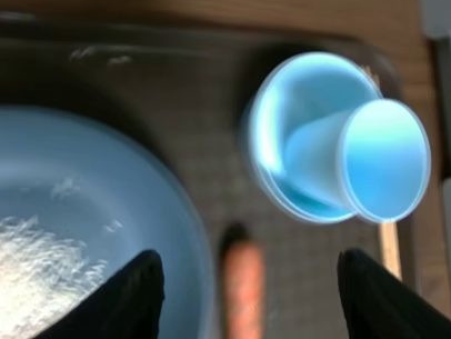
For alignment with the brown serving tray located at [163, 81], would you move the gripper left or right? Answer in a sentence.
The side of the gripper that the brown serving tray located at [163, 81] is on is the left.
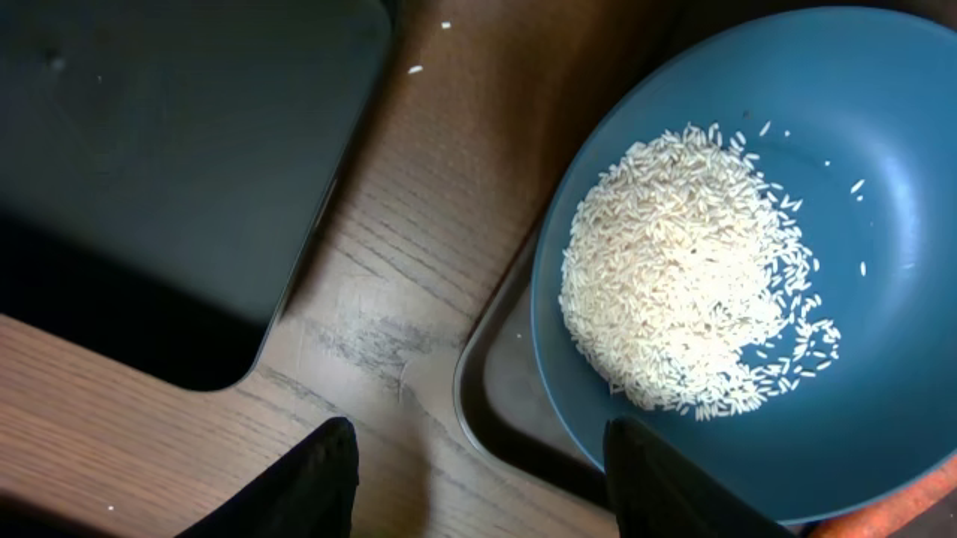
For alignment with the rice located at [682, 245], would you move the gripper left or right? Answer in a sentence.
The side of the gripper that the rice located at [682, 245] is on is the right.
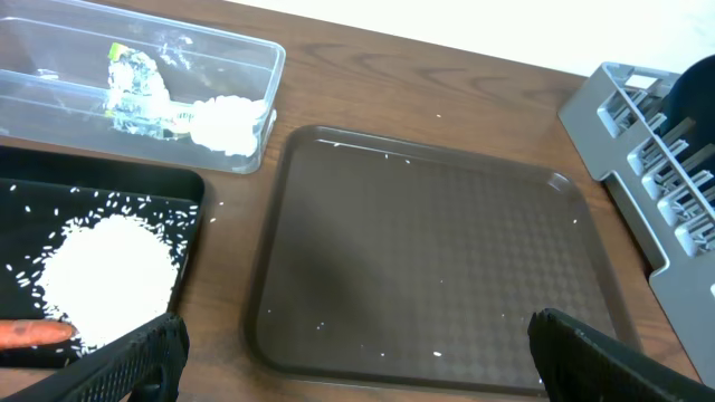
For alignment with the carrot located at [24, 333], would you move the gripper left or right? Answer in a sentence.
The side of the gripper that the carrot located at [24, 333] is on is the left.
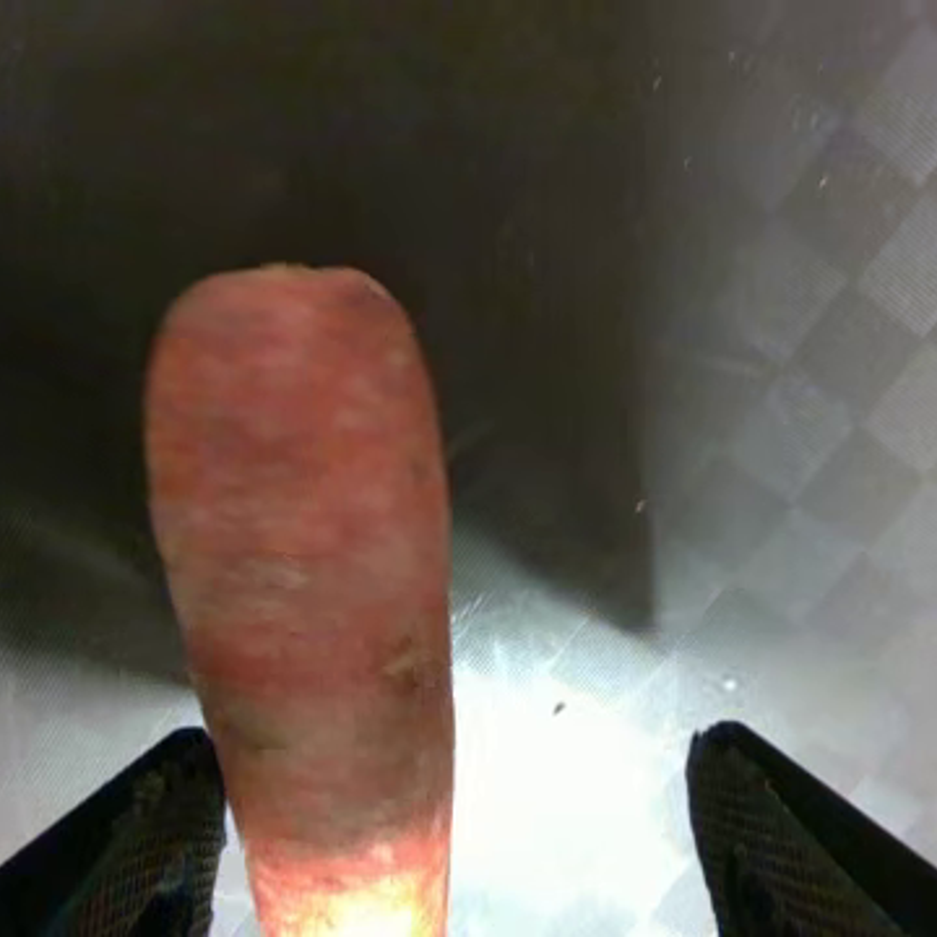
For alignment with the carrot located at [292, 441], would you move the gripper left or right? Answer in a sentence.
The side of the gripper that the carrot located at [292, 441] is on is the left.
